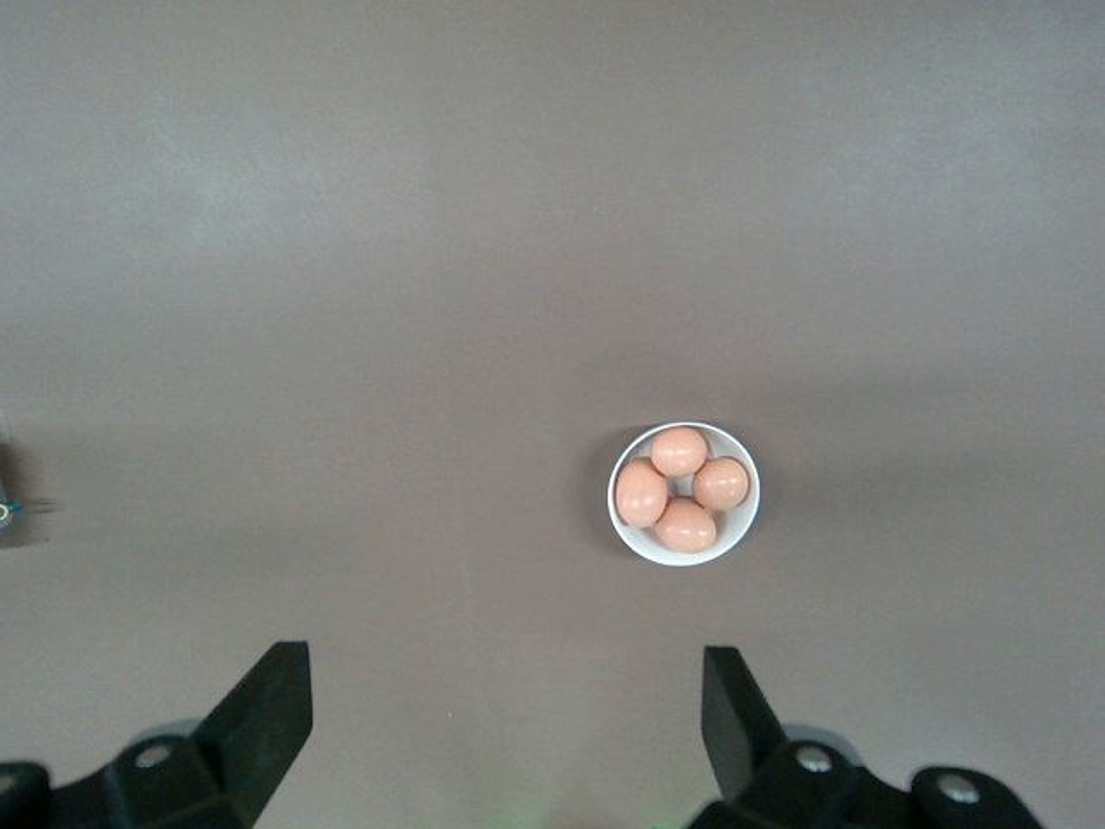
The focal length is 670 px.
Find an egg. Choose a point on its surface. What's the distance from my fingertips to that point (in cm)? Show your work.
Where the fingertips would meet: at (512, 660), depth: about 16.4 cm
Egg: at (643, 487), depth: about 51.7 cm
Forward = object depth - fingertip depth = 51.7 - 16.4 = 35.3 cm
Right of the fingertips: about 7.8 cm
Down from the fingertips: about -0.5 cm
Distance = sqrt(forward^2 + right^2 + down^2) = sqrt(35.3^2 + 7.8^2 + (-0.5)^2) = 36.2 cm
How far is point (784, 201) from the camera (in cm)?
51.3
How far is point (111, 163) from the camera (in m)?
0.507
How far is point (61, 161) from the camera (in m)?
0.507
